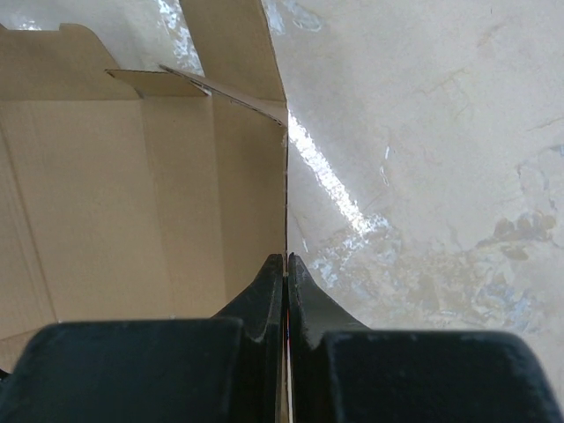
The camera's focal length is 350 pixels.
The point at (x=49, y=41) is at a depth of 218 mm.
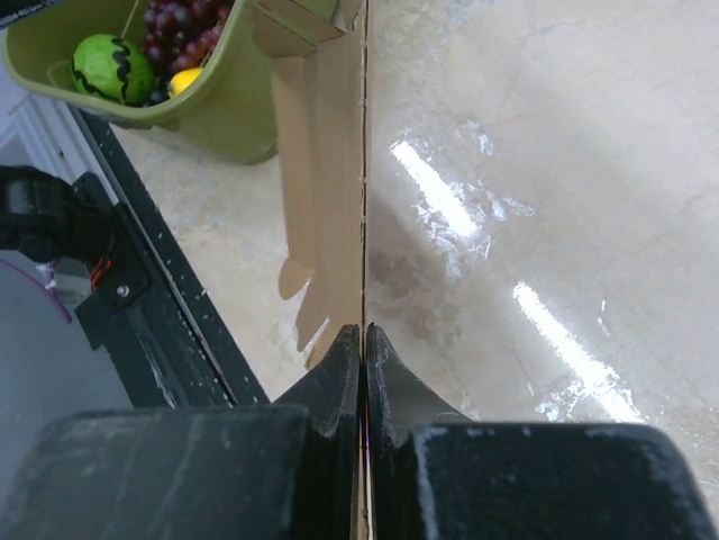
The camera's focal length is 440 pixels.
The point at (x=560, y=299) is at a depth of 405 mm.
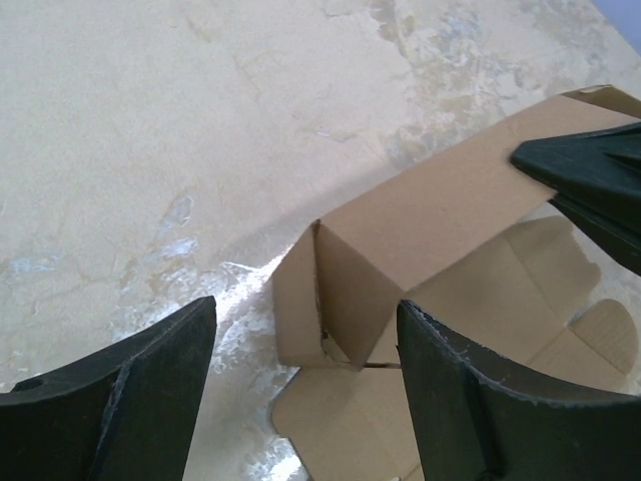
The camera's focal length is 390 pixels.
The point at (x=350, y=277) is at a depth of 153 mm.
